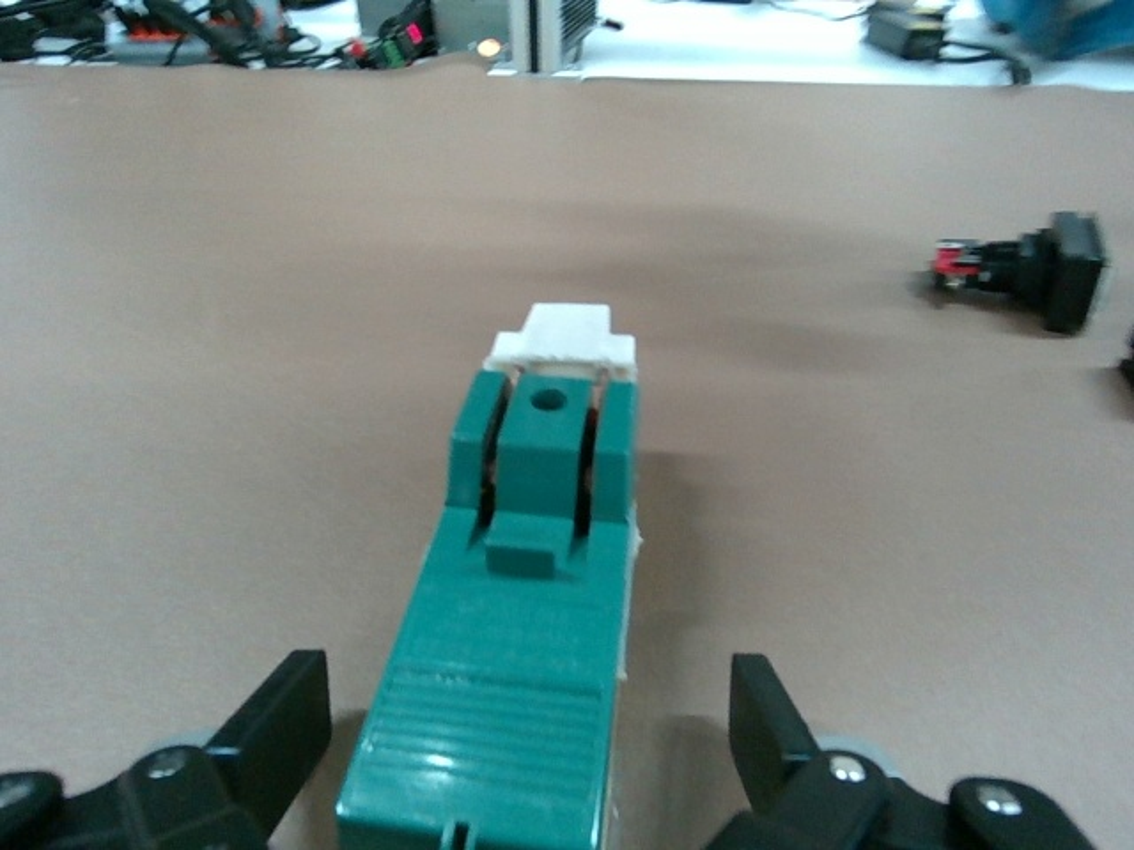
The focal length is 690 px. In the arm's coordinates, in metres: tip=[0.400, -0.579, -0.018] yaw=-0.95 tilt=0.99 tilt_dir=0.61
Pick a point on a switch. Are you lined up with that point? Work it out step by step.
Switch: pixel (532, 602)
Where the gripper would land if lowered vertically: (529, 692)
Gap right in the image ≈ 0.003 m
Gap up in the image ≈ -0.003 m
Image right, in the arm's axes = (cos(yaw), sin(yaw)) = (cos(-0.95), sin(-0.95)) = (0.582, -0.813)
Image up, in the arm's axes = (-sin(yaw), cos(yaw)) = (0.813, 0.582)
Move = gap right × image right + gap up × image up = 0.003 × (0.582, -0.813) + (-0.003) × (0.813, 0.582) = (-0.001, -0.004) m
Goal = tip + move = (0.400, -0.579) + (-0.001, -0.004) = (0.399, -0.583) m
Length of the move = √((-0.001)² + (-0.004)²) = 0.004 m
Lined up (within 0.02 m)? 0.004 < 0.02, so yes
